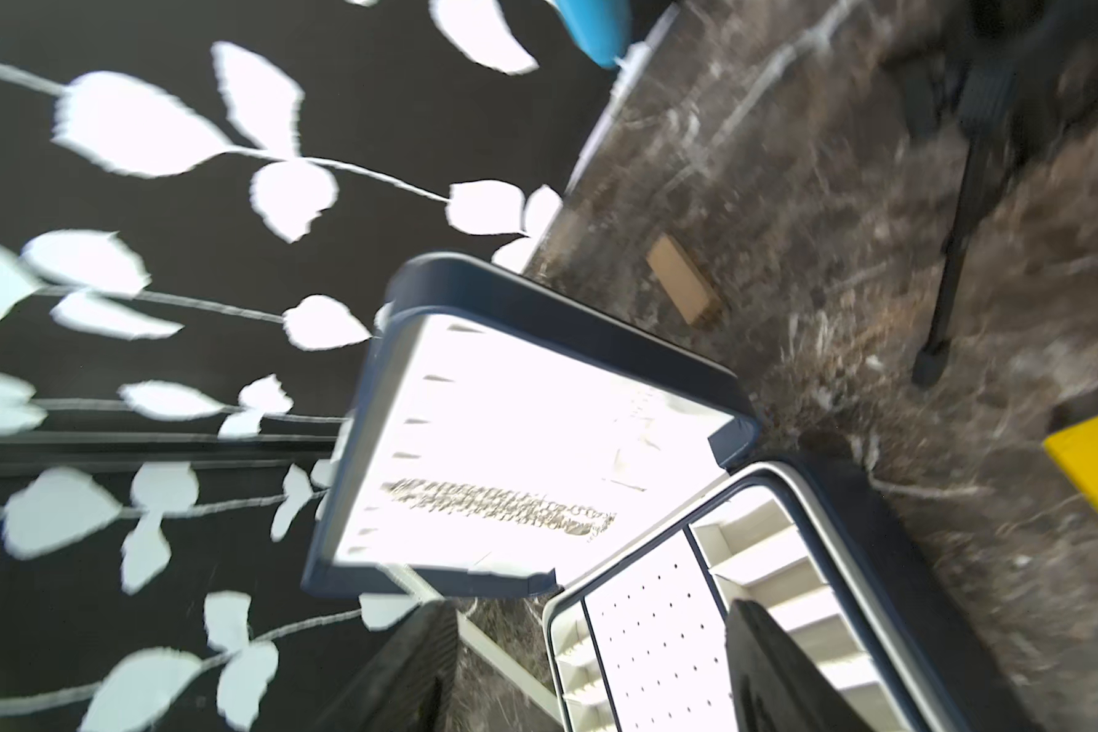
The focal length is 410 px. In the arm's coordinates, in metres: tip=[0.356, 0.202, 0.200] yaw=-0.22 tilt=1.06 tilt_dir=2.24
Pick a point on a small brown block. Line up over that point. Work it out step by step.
Small brown block: at (685, 287)
Where the gripper would land: (830, 543)
Error right in the image ≈ -0.115 m
Error up in the image ≈ 0.139 m
Image right, in the arm's axes = (cos(yaw), sin(yaw)) = (cos(-0.22), sin(-0.22)) = (0.976, -0.218)
Image up, in the arm's axes = (-sin(yaw), cos(yaw)) = (0.218, 0.976)
Move = error right × image right + error up × image up = -0.115 × (0.976, -0.218) + 0.139 × (0.218, 0.976) = (-0.082, 0.161) m
Target = tip + move = (0.356, 0.202) + (-0.082, 0.161) = (0.274, 0.363) m
Length of the move = √((-0.082)² + 0.161²) = 0.181 m
Lined up to begin with (within 0.02 m)? 0.181 ≥ 0.02, so no
